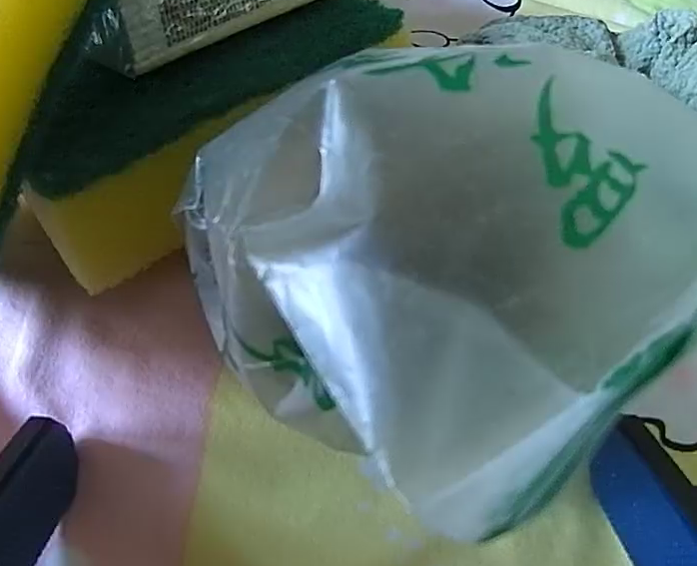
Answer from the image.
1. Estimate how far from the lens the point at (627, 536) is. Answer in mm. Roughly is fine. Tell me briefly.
94 mm from the camera.
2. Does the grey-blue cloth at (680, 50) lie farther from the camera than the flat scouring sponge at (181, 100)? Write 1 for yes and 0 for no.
1
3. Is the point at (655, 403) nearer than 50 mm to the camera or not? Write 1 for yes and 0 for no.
0
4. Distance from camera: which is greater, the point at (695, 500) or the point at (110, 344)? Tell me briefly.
The point at (110, 344), it's more distant.
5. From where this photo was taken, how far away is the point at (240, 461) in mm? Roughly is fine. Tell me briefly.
Its depth is about 113 mm.
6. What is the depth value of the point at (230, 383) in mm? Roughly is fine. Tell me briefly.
It's roughly 122 mm from the lens.
